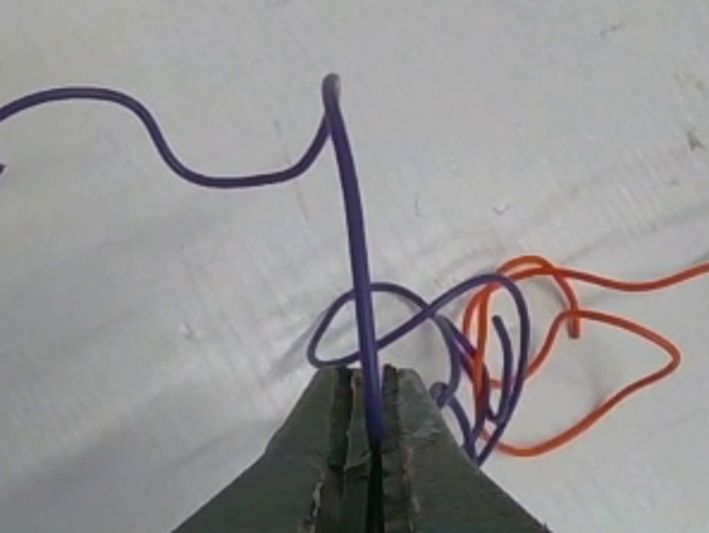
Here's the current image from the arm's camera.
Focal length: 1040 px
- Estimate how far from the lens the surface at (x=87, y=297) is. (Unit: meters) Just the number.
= 0.226
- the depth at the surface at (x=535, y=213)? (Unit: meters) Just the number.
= 0.253
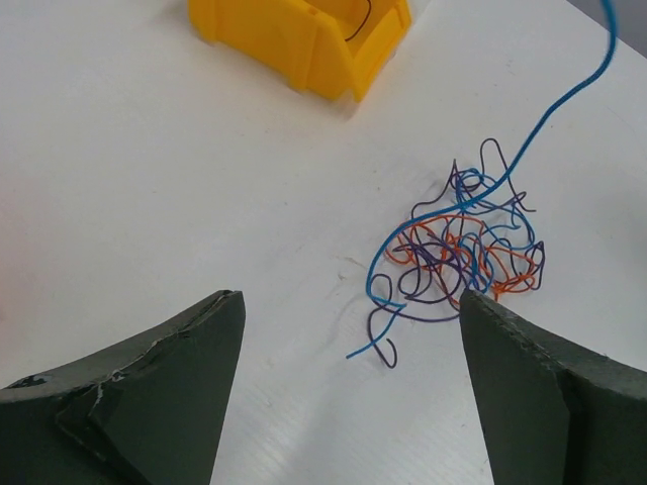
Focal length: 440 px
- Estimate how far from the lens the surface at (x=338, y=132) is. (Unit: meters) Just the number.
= 0.371
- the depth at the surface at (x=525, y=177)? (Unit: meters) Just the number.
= 0.389
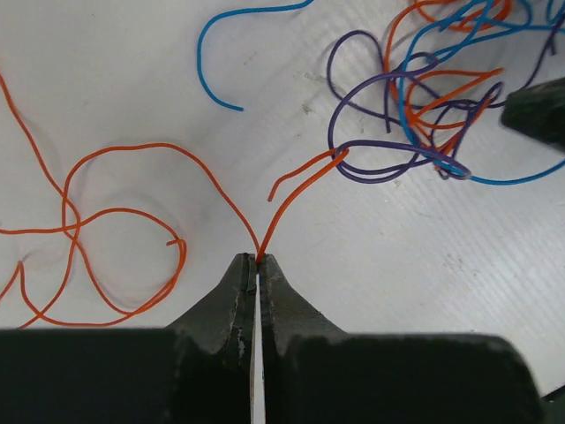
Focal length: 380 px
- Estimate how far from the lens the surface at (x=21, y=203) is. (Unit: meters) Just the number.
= 0.203
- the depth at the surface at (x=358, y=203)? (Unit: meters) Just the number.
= 0.201
